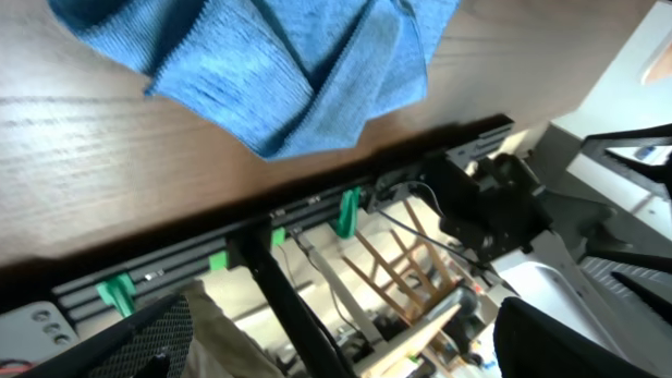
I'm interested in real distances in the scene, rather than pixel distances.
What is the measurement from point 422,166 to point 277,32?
259 millimetres

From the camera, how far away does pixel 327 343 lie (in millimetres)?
282

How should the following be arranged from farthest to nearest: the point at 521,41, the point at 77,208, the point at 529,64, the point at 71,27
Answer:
the point at 529,64, the point at 521,41, the point at 77,208, the point at 71,27

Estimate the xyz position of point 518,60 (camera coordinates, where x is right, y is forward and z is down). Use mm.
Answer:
(248, 472, -174)

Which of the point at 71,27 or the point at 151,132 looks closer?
the point at 71,27

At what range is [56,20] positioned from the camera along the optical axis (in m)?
0.166

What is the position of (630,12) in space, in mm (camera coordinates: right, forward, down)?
(506, 597, -304)

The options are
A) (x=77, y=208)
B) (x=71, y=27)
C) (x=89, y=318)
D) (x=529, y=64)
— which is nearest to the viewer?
(x=71, y=27)

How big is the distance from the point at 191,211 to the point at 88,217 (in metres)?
0.073

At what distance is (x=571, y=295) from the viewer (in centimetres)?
33.6

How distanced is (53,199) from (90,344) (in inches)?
8.16

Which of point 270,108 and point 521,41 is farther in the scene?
point 521,41

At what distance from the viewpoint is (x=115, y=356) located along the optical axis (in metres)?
0.067

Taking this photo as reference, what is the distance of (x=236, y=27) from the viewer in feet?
0.650

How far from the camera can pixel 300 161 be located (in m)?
0.341

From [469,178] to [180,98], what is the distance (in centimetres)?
32.7

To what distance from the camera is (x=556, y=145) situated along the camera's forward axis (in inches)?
114.37

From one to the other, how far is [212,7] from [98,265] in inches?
8.15

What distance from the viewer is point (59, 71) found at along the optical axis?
18.0 cm

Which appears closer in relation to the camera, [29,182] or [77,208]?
[29,182]

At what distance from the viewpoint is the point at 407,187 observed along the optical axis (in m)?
0.437

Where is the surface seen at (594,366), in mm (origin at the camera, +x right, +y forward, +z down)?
(45, 60, 31)

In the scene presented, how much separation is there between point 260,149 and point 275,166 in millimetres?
53
